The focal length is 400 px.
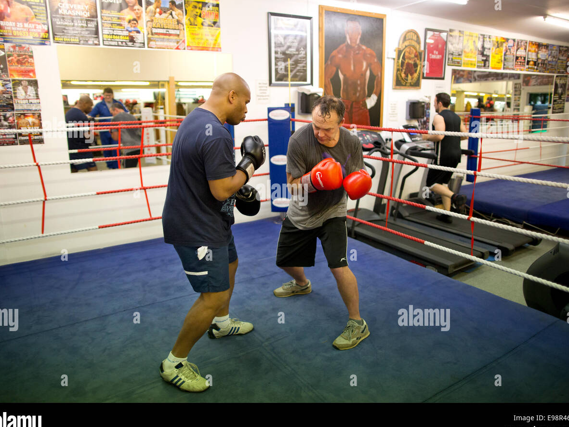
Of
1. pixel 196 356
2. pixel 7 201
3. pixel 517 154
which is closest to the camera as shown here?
pixel 196 356

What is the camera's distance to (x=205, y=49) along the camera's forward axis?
388 centimetres

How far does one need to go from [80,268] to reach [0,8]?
6.68ft

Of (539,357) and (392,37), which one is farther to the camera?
(392,37)

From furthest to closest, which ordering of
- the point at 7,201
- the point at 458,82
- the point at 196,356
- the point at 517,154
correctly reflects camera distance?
the point at 517,154
the point at 458,82
the point at 7,201
the point at 196,356

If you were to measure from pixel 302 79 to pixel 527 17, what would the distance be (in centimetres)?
375

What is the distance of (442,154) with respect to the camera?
4559mm

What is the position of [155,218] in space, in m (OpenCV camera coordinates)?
(-1.11, 0.04, 3.41)

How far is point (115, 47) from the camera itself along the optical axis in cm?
346

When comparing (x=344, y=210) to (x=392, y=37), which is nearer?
(x=344, y=210)

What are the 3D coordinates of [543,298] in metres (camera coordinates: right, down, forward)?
(1.53, 0.50, 2.35)

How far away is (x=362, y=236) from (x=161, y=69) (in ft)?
8.20

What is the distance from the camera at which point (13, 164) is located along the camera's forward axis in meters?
3.21

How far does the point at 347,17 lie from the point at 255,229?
286cm

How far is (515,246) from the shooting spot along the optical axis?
12.7 ft

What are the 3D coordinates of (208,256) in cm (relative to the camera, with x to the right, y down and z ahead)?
(-31, 17, 161)

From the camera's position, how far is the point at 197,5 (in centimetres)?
377

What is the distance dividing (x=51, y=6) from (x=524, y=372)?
3973mm

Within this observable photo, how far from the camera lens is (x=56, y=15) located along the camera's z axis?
317 centimetres

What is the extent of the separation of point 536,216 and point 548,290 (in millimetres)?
2622

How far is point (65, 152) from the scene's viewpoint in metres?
3.39

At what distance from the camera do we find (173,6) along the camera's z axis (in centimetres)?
366

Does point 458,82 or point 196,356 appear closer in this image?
point 196,356
